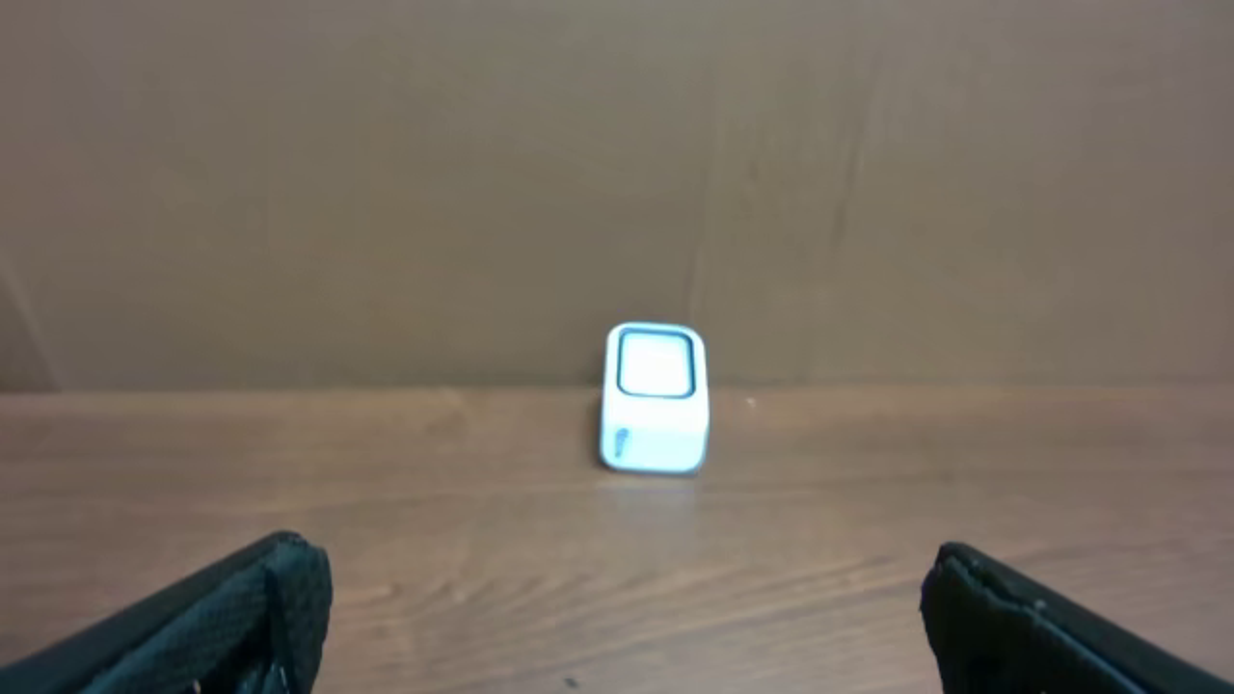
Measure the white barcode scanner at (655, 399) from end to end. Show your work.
Actual size ≈ 14.0 cm
Edge pixels: (652, 470), (660, 324)
Size in pixels = √((660 - 652)² + (470 - 324)²) = 146 px
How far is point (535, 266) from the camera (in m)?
0.624
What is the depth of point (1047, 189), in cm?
63.7
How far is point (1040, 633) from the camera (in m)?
0.071
